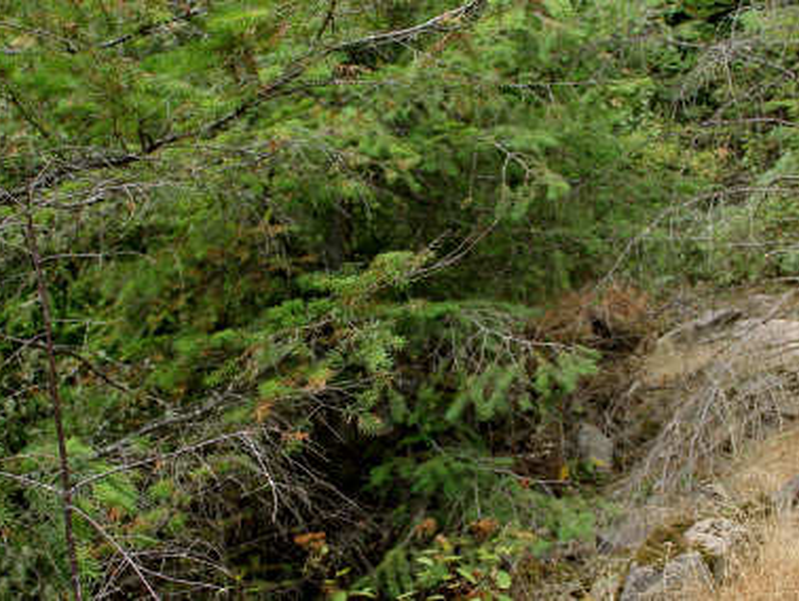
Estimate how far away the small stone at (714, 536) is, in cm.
557.4
